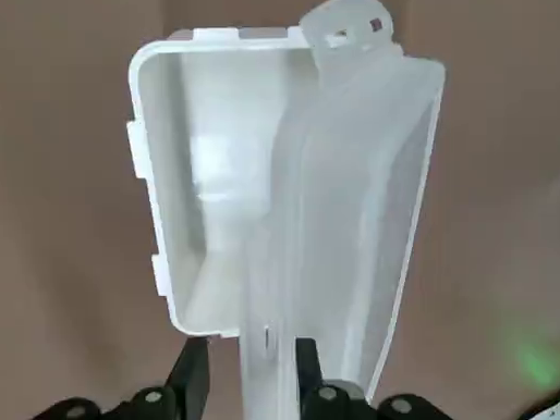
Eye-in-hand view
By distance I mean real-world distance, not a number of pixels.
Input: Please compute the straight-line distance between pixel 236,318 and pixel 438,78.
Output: 23.1 cm
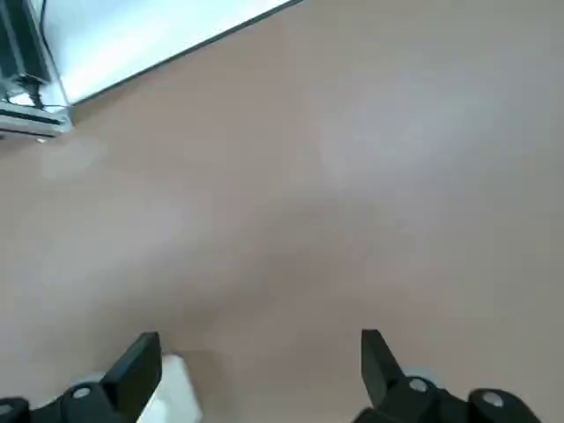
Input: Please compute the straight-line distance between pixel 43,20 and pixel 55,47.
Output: 4.9 cm
